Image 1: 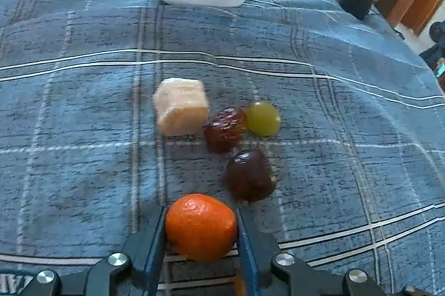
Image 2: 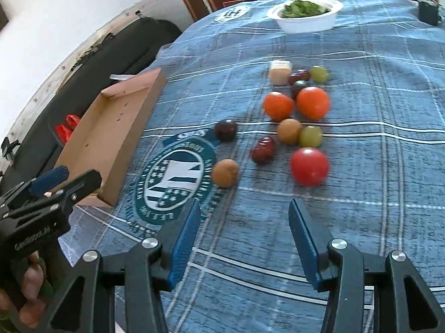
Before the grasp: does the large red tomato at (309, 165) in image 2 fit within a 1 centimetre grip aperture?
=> no
